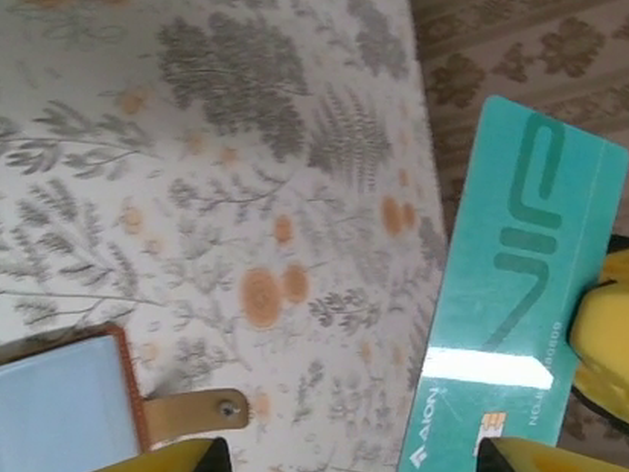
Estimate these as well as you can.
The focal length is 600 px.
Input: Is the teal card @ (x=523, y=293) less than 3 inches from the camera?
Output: Nope.
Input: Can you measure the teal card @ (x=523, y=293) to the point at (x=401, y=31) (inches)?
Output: 22.6
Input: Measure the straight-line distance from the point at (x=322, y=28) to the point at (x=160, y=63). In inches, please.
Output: 8.1
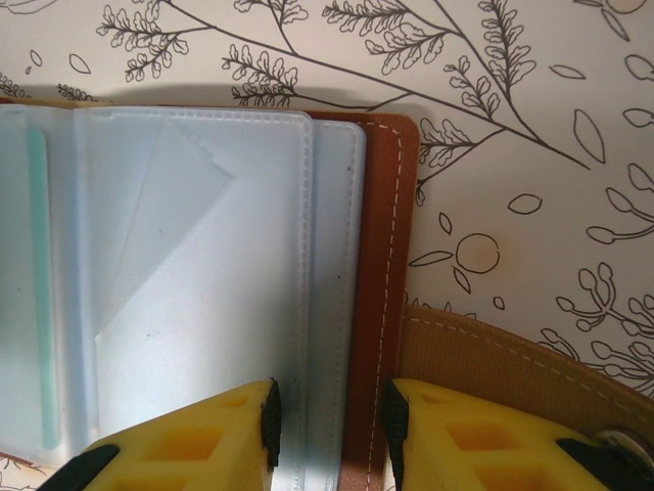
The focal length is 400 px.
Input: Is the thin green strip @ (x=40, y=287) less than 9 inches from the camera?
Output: Yep.
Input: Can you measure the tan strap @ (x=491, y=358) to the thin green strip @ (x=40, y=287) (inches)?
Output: 4.4
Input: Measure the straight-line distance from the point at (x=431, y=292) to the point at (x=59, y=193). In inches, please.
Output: 3.6
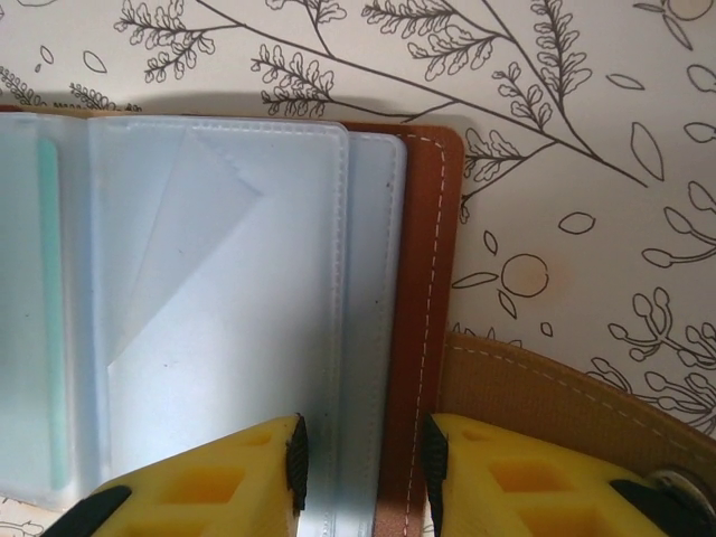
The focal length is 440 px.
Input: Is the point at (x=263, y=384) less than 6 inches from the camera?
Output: Yep.
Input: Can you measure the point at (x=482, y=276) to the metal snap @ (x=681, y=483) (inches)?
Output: 2.1
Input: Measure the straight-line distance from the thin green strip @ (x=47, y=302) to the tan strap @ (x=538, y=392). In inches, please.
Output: 4.4
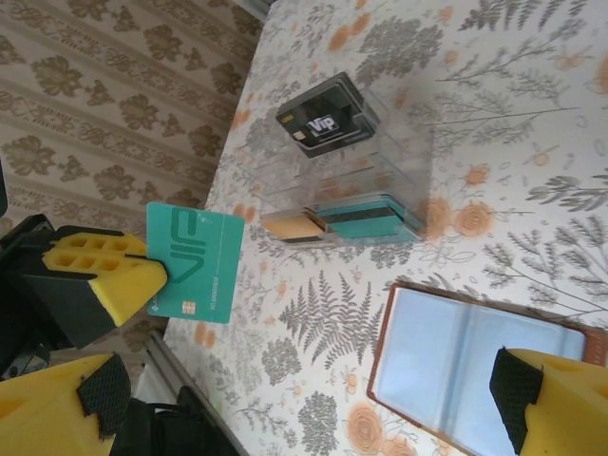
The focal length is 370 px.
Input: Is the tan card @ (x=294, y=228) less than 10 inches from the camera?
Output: Nope.
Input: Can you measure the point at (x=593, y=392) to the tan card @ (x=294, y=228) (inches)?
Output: 14.0
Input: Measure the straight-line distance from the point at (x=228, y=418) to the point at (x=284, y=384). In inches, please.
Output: 4.9
